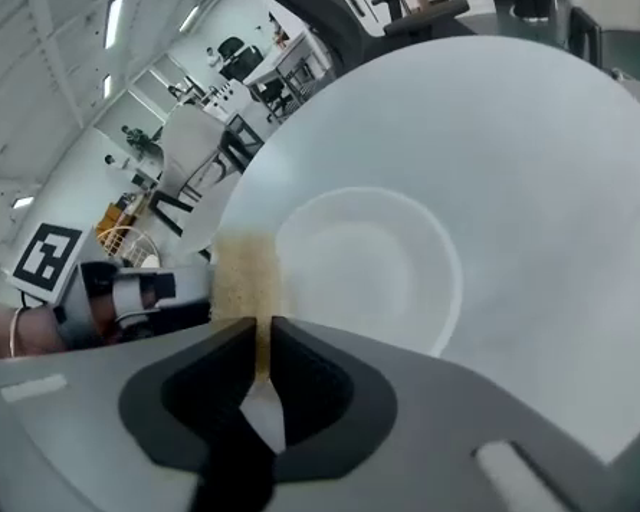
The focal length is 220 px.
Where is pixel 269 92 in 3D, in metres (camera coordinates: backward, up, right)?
(-1.877, 1.734, -0.465)

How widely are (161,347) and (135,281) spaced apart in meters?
0.09

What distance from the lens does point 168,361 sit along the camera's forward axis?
59 mm

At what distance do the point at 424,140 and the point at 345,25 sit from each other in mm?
785

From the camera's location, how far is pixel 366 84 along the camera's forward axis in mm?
254

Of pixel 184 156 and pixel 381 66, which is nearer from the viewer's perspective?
pixel 381 66

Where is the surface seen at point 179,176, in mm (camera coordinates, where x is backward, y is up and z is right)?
(-818, 358, -644)

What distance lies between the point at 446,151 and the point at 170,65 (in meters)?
5.79

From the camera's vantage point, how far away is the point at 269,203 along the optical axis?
259 millimetres

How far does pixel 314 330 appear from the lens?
0.320 ft

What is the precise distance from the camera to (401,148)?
0.19 m

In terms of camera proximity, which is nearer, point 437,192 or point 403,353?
point 403,353

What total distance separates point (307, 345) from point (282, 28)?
8.414 ft

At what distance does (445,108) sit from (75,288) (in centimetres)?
33.8

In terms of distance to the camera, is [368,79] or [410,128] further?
[368,79]

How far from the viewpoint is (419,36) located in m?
0.40

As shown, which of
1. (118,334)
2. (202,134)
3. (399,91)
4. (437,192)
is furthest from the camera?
(202,134)

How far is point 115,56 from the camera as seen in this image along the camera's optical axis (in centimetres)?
166.4

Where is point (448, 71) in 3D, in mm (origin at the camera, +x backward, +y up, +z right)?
(-191, 200, 163)

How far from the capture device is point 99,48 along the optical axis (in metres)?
1.19

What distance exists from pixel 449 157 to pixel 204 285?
0.22 m

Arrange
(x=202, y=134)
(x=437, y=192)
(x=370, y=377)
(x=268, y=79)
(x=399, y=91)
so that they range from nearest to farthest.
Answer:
1. (x=370, y=377)
2. (x=437, y=192)
3. (x=399, y=91)
4. (x=202, y=134)
5. (x=268, y=79)

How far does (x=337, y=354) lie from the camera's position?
78 mm
